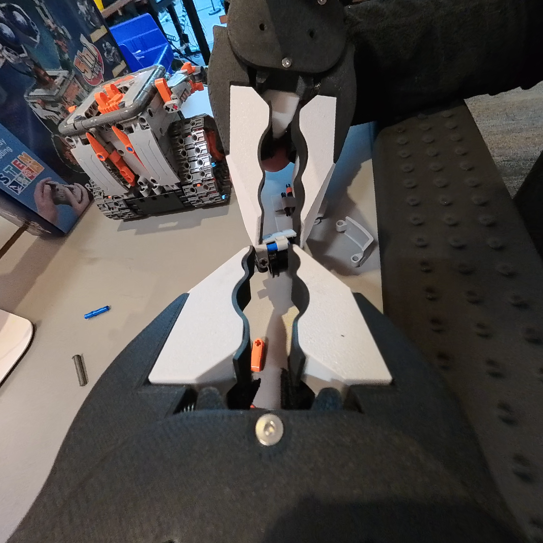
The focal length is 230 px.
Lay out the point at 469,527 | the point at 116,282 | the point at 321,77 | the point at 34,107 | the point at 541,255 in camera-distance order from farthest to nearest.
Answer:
the point at 34,107 > the point at 116,282 > the point at 541,255 > the point at 321,77 > the point at 469,527

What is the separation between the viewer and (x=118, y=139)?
0.22 meters

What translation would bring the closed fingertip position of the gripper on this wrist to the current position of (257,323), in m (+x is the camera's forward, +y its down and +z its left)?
(0.041, 0.059, 0.012)

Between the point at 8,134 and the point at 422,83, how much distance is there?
452 millimetres

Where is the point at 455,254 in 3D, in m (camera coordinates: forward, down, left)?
(0.164, -0.012, -0.133)

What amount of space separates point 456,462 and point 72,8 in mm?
567

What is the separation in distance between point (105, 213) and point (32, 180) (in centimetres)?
9.5

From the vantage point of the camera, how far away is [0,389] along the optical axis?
0.21 metres

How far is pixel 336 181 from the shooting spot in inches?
10.11

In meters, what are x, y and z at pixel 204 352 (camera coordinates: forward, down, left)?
(0.070, 0.025, 0.020)

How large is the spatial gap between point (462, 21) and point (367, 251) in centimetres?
23.0

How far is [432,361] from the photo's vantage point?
136mm

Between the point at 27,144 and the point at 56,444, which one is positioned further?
the point at 27,144

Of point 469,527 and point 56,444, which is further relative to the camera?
point 56,444

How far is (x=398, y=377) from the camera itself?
0.06 meters

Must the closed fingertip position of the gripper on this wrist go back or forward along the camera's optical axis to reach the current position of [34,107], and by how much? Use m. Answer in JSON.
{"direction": "forward", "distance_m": 0.124}

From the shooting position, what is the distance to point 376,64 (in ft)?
0.72

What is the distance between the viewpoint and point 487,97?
144.5cm

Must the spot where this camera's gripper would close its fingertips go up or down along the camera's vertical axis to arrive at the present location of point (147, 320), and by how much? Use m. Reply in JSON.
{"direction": "down", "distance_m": 0.062}

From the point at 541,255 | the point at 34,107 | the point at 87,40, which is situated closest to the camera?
the point at 541,255

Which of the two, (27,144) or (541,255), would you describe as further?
(27,144)

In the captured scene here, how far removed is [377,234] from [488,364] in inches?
4.81

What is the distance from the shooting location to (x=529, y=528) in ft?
0.32

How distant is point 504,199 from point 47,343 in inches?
17.02

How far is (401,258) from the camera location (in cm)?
17.5

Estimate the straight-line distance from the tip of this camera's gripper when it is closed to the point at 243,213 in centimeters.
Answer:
3.1

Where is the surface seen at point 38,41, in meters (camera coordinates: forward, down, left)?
(0.277, -0.279, 0.283)
